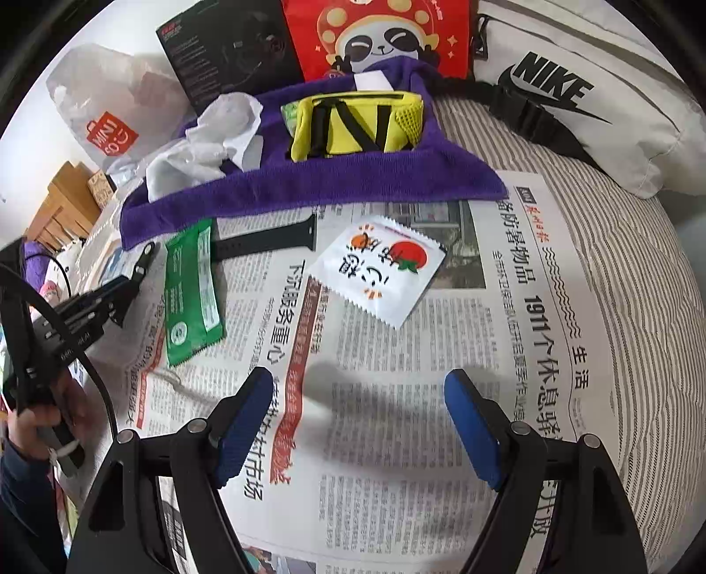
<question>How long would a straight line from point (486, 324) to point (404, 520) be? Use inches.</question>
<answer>4.3</answer>
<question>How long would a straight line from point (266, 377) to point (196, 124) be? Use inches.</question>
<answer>15.8</answer>
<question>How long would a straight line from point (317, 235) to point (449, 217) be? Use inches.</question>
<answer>3.6</answer>
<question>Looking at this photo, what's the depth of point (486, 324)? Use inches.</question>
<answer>5.3</answer>
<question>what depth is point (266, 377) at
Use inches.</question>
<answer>4.2</answer>
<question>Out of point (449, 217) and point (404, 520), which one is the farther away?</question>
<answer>point (449, 217)</answer>
